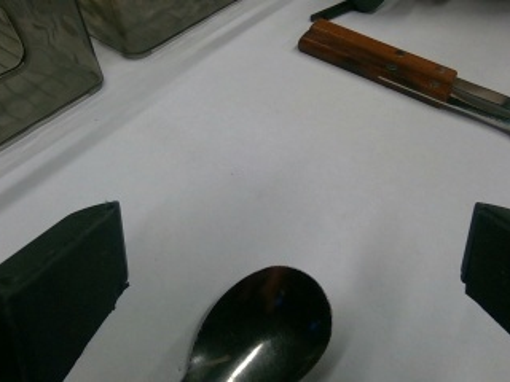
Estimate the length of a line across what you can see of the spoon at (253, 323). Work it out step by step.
Actual size ≈ 4.2 cm
Edges: (203, 323), (330, 323)
Size in pixels = 330 - 203 = 127 px
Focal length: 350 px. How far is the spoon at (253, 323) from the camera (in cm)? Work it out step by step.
Distance = focal length · actual size / size in pixels = 350 · 4.2 / 127 = 11.6 cm
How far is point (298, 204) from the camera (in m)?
0.16
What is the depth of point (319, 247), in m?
0.14
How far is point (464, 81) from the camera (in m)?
0.21
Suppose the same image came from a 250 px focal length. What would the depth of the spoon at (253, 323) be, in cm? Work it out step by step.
Distance = focal length · actual size / size in pixels = 250 · 4.2 / 127 = 8.3 cm
